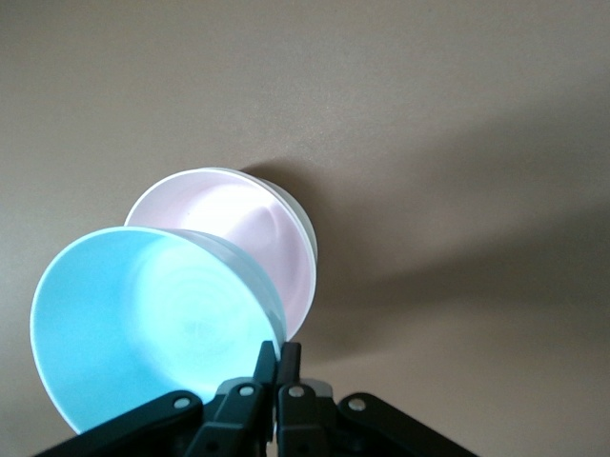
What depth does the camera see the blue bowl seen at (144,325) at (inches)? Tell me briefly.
Maybe 7.9 inches.

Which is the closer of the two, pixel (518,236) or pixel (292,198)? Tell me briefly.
Should be pixel (518,236).

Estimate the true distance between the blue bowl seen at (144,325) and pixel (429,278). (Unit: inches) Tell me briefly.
~6.9 inches

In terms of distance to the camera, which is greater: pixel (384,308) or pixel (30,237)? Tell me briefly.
Looks like pixel (30,237).

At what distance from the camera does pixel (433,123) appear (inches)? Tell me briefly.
Looks like 8.6 inches.

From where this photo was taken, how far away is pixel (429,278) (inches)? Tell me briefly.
Around 9.4 inches.

